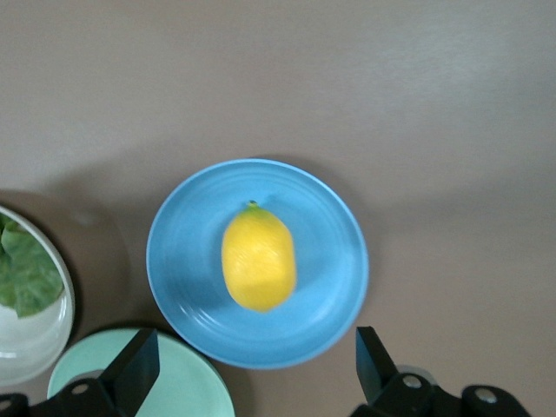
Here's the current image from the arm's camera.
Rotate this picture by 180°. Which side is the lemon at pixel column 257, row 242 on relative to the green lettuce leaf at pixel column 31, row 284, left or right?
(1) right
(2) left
(2) left
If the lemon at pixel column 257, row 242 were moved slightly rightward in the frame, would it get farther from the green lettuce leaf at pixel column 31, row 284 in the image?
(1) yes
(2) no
(1) yes
